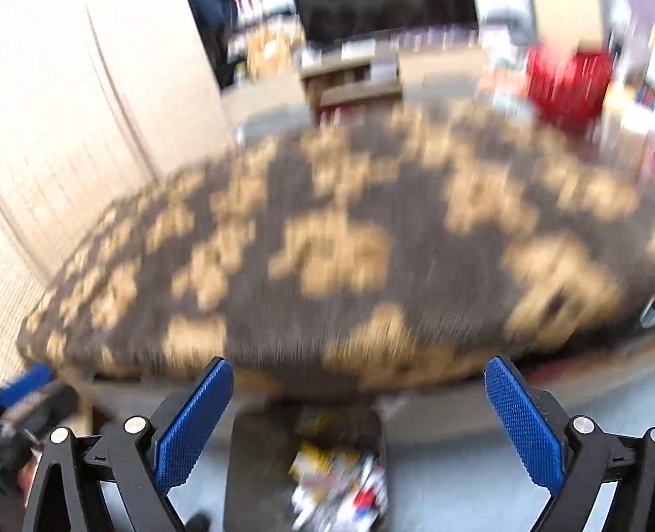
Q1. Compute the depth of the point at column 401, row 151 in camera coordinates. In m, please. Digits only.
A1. 0.419

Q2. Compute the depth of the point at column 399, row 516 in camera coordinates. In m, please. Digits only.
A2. 0.389

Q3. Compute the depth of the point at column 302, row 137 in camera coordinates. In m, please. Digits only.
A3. 0.583

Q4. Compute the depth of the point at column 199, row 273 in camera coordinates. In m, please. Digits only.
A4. 0.337

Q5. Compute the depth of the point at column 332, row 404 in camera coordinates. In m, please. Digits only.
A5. 0.355

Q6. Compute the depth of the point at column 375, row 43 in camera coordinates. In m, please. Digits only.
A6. 1.459

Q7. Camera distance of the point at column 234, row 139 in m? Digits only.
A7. 1.236

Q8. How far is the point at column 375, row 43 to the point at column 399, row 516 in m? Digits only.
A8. 2.014

